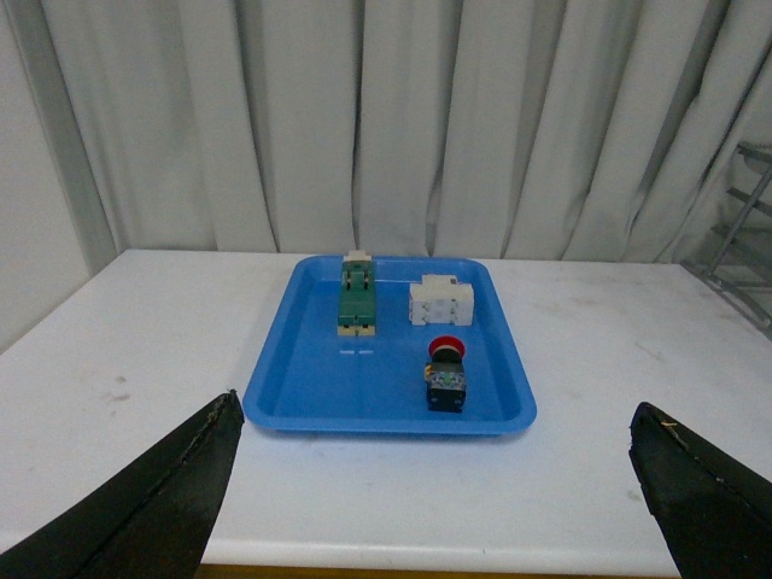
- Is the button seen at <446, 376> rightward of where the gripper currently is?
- yes
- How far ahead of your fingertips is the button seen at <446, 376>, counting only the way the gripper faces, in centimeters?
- 28.5 cm
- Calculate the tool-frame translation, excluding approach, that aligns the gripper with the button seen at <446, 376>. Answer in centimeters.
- right 5.1 cm, down 22.9 cm
